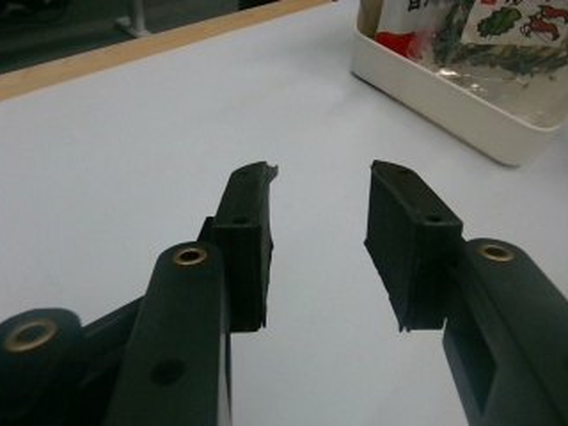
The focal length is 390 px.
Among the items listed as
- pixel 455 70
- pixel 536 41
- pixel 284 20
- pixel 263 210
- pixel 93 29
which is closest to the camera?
pixel 263 210

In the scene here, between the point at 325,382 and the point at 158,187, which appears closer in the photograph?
the point at 325,382

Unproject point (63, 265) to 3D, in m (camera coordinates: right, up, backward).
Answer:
(-0.132, -0.031, -0.233)

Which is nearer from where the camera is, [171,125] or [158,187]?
[158,187]

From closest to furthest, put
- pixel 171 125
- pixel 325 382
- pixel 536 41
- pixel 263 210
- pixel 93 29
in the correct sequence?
pixel 263 210 < pixel 325 382 < pixel 171 125 < pixel 536 41 < pixel 93 29

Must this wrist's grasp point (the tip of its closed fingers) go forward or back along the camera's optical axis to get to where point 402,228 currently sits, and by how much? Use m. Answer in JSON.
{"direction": "back", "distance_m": 0.021}

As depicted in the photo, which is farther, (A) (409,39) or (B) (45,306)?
(A) (409,39)

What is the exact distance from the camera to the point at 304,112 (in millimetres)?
376

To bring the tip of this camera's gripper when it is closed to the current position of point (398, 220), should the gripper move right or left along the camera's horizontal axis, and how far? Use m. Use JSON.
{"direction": "right", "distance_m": 0.019}

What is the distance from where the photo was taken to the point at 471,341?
0.235 feet

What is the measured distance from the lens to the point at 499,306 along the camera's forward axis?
6.1 centimetres

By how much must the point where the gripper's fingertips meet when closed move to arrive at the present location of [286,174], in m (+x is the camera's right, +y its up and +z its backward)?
(-0.006, 0.026, -0.205)

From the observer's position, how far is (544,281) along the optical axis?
0.218 feet

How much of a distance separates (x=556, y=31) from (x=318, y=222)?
307 millimetres

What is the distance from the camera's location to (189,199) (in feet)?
0.925

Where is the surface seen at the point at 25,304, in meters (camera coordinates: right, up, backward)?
(-0.139, -0.049, -0.211)

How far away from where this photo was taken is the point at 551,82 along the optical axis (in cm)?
39.9

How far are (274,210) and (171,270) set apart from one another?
21.2 cm

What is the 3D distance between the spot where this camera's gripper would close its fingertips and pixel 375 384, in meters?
0.147

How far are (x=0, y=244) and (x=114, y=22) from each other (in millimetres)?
1964

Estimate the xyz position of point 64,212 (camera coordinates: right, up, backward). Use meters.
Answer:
(-0.146, 0.001, -0.261)

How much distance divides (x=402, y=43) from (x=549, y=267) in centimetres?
24.9

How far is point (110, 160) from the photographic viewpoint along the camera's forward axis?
299 mm

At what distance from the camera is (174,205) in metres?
0.277

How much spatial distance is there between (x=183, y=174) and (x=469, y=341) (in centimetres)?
25.7

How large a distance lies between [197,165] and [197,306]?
25.3cm

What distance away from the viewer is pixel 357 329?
0.753 feet
